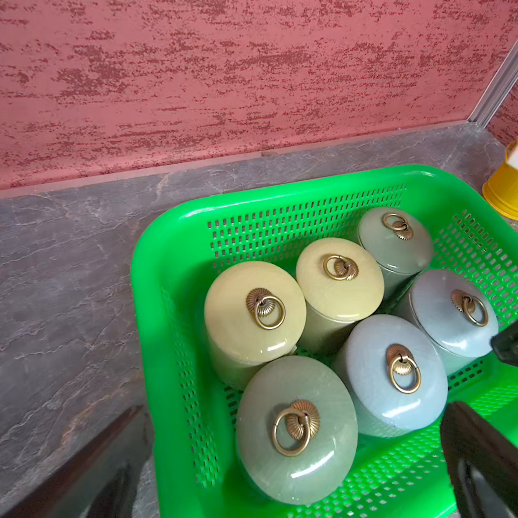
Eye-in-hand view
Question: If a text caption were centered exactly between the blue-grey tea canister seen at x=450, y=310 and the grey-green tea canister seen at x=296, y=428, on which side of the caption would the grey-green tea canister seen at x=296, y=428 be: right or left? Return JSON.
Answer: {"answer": "left"}

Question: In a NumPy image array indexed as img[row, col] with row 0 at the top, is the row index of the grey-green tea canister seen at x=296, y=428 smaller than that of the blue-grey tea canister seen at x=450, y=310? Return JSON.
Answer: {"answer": "no"}

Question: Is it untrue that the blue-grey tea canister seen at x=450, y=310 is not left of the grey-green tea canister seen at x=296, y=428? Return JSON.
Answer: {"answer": "no"}

